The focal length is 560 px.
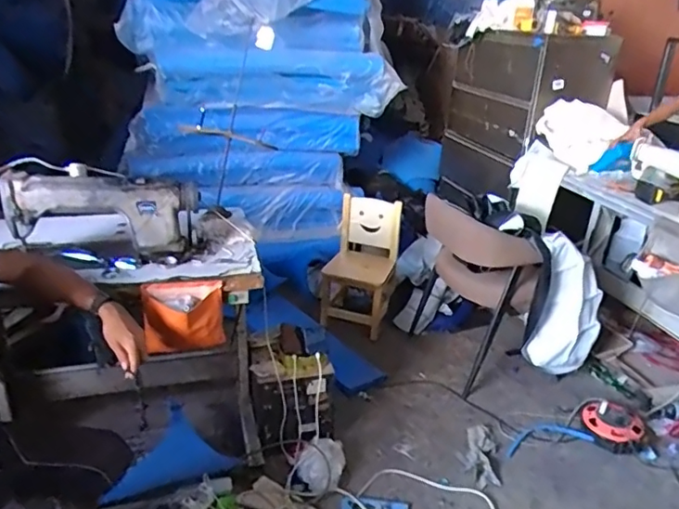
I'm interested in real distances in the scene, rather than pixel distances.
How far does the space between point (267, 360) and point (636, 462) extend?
4.600 ft

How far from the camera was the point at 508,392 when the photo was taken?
7.992 ft

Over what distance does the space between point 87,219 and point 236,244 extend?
1.395ft

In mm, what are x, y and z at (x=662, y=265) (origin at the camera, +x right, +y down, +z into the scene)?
(1204, 40, 2081)

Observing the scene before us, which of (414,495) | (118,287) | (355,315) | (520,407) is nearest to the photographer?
(118,287)

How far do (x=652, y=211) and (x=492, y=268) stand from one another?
2.392ft

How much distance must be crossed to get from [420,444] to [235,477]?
0.69 m

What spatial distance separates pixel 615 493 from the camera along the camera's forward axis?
1957mm

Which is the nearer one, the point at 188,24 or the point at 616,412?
the point at 616,412

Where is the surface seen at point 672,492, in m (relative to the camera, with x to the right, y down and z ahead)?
(1.156, 0.827, 1.943)

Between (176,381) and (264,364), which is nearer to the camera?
(264,364)

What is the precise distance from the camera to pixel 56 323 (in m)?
2.14

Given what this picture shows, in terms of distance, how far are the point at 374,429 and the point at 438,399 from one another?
1.109 ft

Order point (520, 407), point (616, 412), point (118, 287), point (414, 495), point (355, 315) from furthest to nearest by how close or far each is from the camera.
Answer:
1. point (355, 315)
2. point (520, 407)
3. point (616, 412)
4. point (414, 495)
5. point (118, 287)

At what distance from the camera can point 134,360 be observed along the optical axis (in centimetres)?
131.9

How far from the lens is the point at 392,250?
2865 mm

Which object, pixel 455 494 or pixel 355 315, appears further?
pixel 355 315

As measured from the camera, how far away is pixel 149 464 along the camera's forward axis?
1.82 metres

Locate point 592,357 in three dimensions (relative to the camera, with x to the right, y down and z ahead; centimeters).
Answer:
(115.6, 46.9, 255.5)

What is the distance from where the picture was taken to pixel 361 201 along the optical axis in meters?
2.74

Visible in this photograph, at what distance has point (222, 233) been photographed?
1719mm

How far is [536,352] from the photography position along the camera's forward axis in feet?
7.62

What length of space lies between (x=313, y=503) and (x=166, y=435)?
54.4 centimetres
